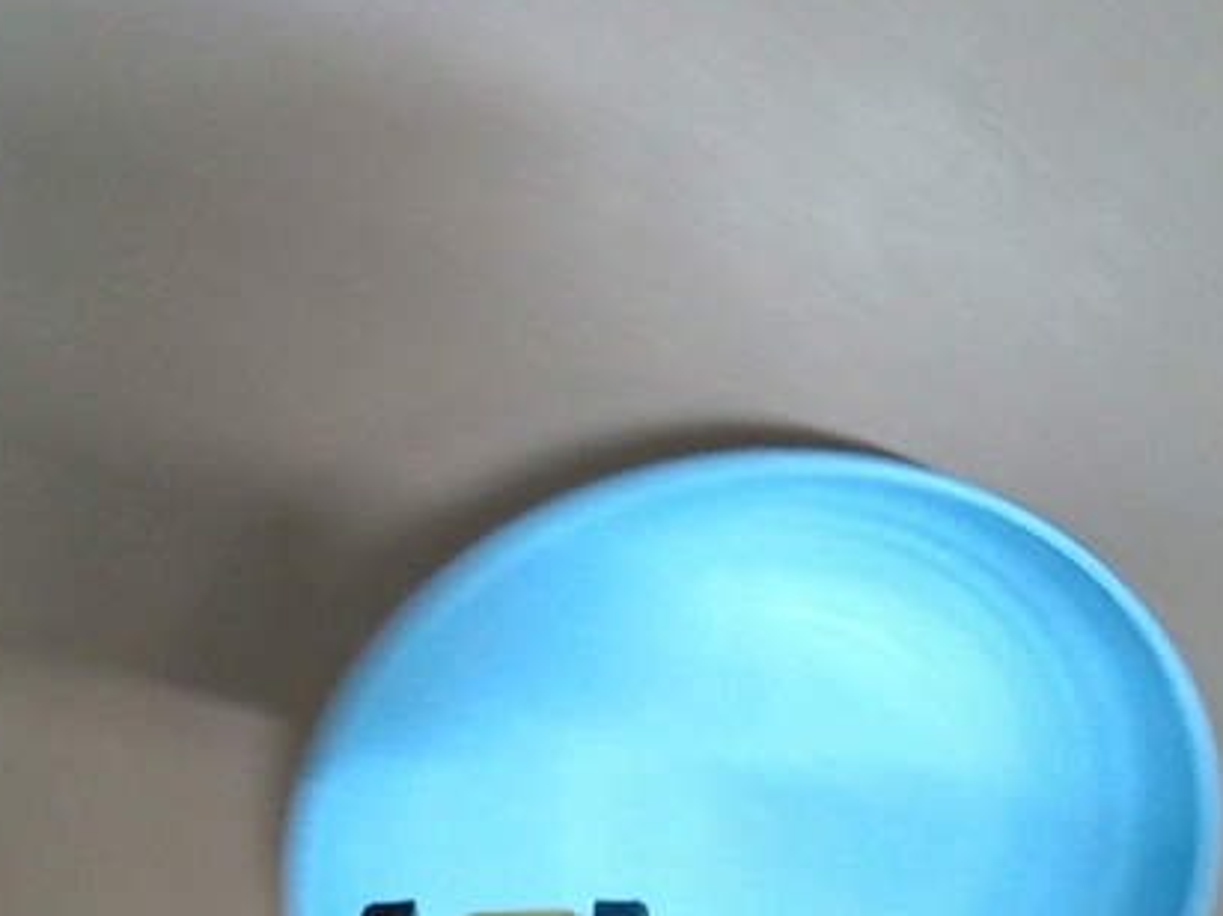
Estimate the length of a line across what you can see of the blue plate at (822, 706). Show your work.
True size: about 18.5 cm
Edges: (347, 681), (1219, 846)
Size in the image = sqrt((1219 - 347)^2 + (846 - 681)^2) = 887 px
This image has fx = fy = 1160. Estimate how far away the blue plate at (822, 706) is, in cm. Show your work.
Depth = focal length * true size / size in the image = 1160 * 18.5 / 887 = 24.2 cm
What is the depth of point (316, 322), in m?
0.224
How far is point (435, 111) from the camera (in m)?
0.213
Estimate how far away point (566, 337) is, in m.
0.227
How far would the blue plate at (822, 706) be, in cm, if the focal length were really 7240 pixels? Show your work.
Depth = focal length * true size / size in the image = 7240 * 18.5 / 887 = 151.0 cm
